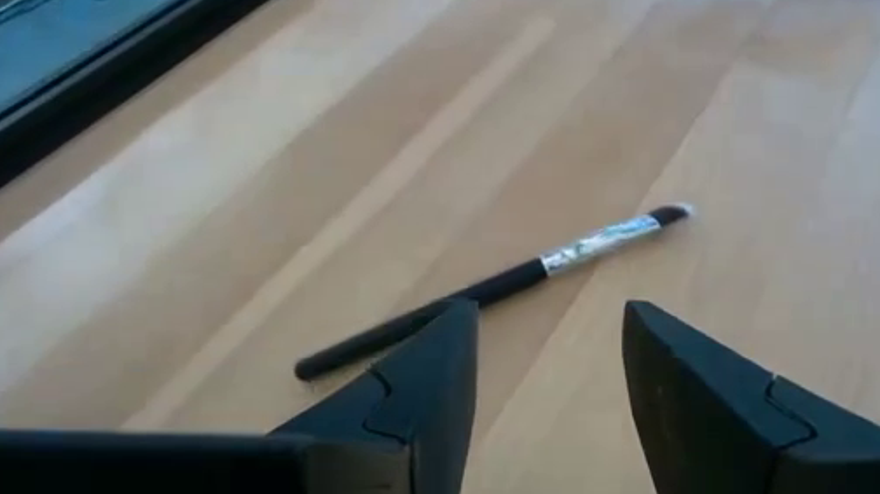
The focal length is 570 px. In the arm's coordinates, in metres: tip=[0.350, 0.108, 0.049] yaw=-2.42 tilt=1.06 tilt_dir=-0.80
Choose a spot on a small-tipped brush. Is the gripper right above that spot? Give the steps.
Small-tipped brush: at (517, 276)
Where the gripper would land: (543, 435)
Gap right in the image ≈ -0.004 m
Gap up in the image ≈ 0.048 m
Image right, in the arm's axes = (cos(yaw), sin(yaw)) = (cos(-2.42), sin(-2.42)) = (-0.751, -0.661)
Image up, in the arm's axes = (-sin(yaw), cos(yaw)) = (0.661, -0.751)
Move = gap right · image right + gap up · image up = -0.004 · (-0.751, -0.661) + 0.048 · (0.661, -0.751) = (0.035, -0.033) m
New position = tip + move = (0.350, 0.108) + (0.035, -0.033) = (0.385, 0.075) m
Distance to move = √(0.035² + (-0.033)²) = 0.048 m
Lined up (within 0.02 m)? 0.048 ≥ 0.02, so no
